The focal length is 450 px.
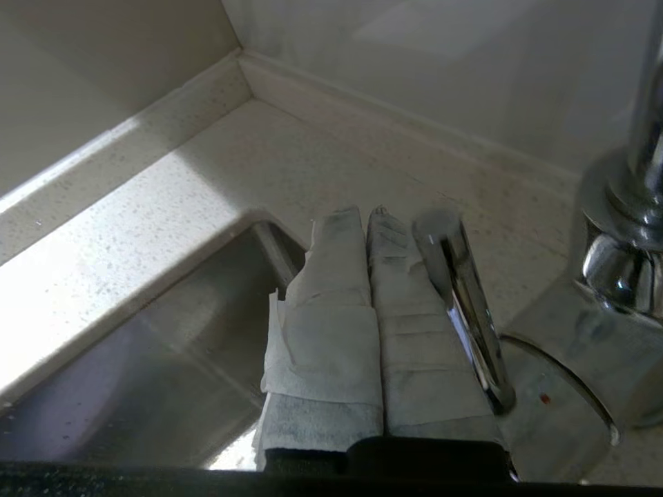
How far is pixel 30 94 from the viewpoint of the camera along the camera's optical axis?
38.8 cm

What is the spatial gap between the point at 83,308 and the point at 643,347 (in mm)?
368

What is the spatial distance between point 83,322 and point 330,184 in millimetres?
228

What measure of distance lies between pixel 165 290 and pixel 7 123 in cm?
21.2

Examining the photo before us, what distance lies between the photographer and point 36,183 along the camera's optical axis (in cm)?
41.6

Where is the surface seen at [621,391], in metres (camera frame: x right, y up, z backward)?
(0.091, -0.045, -0.141)

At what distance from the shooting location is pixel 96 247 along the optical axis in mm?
400

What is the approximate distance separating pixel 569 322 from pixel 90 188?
17.15 inches

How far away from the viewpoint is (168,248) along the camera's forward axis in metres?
0.377

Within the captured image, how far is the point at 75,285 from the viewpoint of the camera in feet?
1.229

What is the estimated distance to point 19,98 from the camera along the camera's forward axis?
1.261ft

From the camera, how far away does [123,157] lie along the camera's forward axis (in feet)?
1.458

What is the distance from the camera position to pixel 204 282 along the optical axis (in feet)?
1.241

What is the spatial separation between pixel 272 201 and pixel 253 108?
15.1cm

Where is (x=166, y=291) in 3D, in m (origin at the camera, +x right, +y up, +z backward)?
(-0.137, -0.036, -0.366)

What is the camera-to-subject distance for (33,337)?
1.140 ft

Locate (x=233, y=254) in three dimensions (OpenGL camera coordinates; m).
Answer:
(-0.085, -0.005, -0.383)

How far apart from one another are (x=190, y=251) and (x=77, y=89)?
19.5 cm
